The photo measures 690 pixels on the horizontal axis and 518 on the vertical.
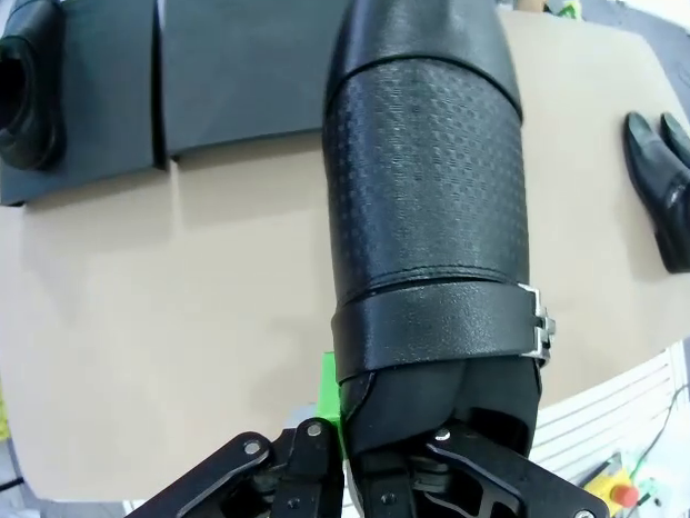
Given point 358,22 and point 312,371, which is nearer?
point 358,22

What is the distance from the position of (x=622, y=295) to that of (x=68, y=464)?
2.443 ft

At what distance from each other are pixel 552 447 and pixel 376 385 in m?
0.621

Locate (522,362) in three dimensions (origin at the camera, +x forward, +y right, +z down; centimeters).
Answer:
(10.5, 5.0, 2.9)

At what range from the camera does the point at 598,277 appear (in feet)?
1.529

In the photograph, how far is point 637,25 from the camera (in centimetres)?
175.1

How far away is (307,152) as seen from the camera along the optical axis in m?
0.455

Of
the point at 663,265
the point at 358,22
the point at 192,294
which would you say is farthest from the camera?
the point at 663,265

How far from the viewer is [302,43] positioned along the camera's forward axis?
1.281 feet

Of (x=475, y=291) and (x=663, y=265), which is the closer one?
(x=475, y=291)

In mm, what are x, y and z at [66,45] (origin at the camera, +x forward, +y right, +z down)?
(343, -326, -252)

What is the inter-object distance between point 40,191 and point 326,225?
12.86 inches

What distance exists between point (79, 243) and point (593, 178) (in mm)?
683

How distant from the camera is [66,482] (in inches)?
13.52

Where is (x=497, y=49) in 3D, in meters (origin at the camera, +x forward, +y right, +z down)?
(0.123, 0.054, -0.074)

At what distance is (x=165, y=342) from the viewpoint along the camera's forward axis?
39.5cm

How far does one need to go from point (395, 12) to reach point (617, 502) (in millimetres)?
716

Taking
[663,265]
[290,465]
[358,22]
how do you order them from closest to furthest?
[290,465]
[358,22]
[663,265]

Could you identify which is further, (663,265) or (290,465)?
(663,265)

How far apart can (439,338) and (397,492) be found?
38 millimetres

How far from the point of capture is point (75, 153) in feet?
1.162

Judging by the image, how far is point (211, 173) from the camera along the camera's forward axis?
43.8 cm

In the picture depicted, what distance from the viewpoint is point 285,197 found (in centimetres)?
44.2
